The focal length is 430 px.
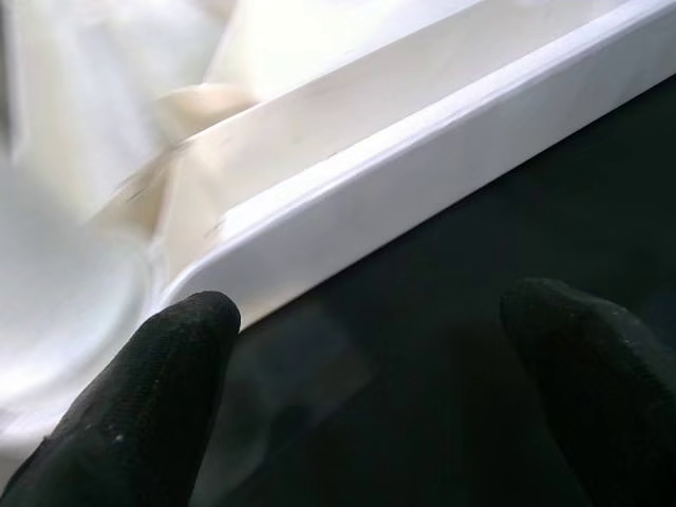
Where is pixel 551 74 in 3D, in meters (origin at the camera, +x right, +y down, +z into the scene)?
(0.067, -0.058, 0.138)

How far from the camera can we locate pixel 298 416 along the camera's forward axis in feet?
0.391

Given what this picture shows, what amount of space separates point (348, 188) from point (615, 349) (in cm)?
7.5

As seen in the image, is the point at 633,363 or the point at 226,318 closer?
the point at 633,363

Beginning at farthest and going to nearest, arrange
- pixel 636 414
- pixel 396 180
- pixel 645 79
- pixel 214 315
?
pixel 645 79
pixel 396 180
pixel 214 315
pixel 636 414

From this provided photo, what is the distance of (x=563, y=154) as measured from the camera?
0.169 metres

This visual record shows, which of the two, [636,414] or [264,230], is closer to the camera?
[636,414]

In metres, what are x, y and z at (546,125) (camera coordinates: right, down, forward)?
(0.074, -0.047, 0.157)

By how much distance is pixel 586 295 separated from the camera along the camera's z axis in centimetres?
7.9

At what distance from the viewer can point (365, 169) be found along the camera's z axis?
120mm

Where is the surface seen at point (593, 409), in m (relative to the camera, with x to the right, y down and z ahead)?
(0.040, 0.025, 0.070)

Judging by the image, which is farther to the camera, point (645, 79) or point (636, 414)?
point (645, 79)

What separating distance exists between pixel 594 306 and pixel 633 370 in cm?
1.4

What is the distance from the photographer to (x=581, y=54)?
14.0 cm

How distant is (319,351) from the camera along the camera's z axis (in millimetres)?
133

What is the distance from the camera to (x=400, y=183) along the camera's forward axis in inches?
5.21

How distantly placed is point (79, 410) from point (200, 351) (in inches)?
0.82

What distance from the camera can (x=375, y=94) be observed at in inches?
6.47

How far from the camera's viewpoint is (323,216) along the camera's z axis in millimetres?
123

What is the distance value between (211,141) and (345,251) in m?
0.058

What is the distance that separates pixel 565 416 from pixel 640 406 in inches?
0.64

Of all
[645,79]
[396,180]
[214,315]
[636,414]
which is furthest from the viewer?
[645,79]

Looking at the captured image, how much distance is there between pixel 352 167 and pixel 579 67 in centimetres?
8.9
